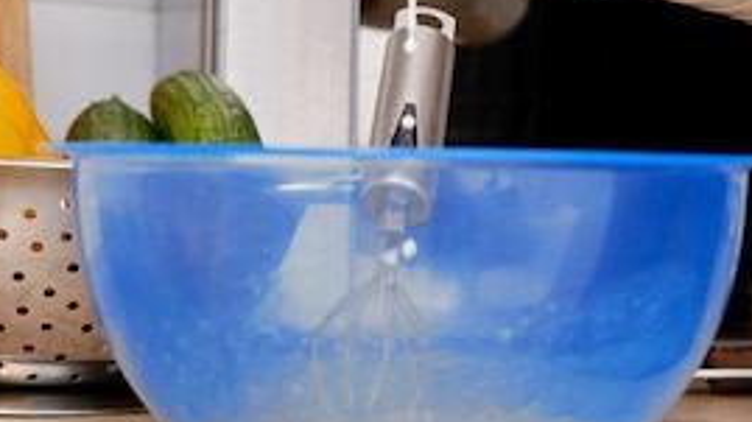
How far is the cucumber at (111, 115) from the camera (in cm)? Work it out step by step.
Opposite edges: (65, 136), (158, 135)
True size ≈ 4.0 cm
Size in the image = √((158 - 65)² + (136 - 135)²) = 93 px
Focal length ≈ 2350 px
Depth = focal length · true size / size in the image = 2350 · 4.0 / 93 = 101.1 cm
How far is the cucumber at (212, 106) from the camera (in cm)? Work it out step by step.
Opposite edges: (149, 110), (250, 111)
True size ≈ 4.3 cm
Size in the image = √((250 - 149)² + (111 - 110)²) = 101 px
Depth = focal length · true size / size in the image = 2350 · 4.3 / 101 = 100.0 cm
